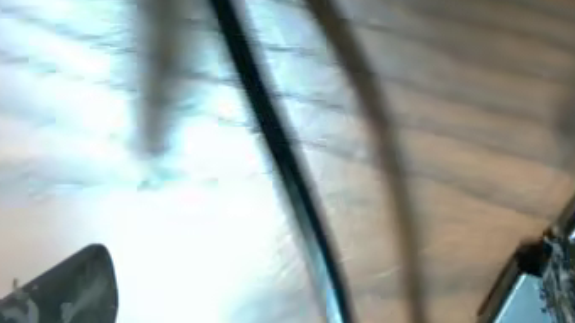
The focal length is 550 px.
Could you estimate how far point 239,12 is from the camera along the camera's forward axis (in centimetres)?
9.0

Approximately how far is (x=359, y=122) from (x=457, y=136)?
2.0 centimetres

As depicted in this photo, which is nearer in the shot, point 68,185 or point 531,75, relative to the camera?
point 531,75

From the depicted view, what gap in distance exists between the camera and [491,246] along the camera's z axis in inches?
4.93

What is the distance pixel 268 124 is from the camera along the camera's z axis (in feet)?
0.345

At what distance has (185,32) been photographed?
0.306 feet

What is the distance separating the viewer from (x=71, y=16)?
3.62 inches

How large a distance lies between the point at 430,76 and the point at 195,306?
84 mm

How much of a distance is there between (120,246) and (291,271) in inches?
1.55

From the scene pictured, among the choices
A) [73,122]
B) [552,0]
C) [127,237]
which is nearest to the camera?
[552,0]

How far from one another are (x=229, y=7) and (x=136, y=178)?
0.144 feet

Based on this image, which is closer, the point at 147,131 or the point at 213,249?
the point at 147,131

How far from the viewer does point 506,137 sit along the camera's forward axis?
0.105 m

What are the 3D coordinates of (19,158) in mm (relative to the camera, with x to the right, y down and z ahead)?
(-53, -1, 113)

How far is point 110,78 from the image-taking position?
100mm

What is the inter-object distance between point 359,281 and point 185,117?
6.0cm

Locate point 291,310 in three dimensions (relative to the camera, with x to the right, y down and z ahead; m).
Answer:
(0.001, 0.037, 0.143)

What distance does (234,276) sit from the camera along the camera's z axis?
0.441 feet

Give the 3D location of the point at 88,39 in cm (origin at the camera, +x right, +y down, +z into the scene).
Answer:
(-3.4, -2.1, 9.5)

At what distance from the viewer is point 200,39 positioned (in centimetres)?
9.4

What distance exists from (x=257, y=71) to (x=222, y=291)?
0.208 feet

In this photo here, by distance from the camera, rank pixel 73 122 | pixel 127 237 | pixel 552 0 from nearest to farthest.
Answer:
pixel 552 0 → pixel 73 122 → pixel 127 237

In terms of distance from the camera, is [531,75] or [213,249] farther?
[213,249]
